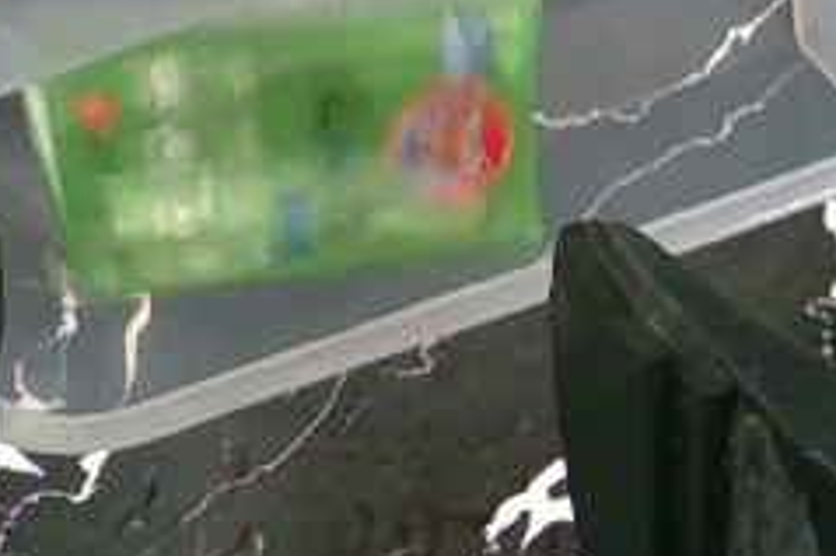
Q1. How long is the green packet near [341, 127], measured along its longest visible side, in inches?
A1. Approx. 2.2 in

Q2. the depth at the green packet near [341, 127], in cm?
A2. Approx. 15.5 cm

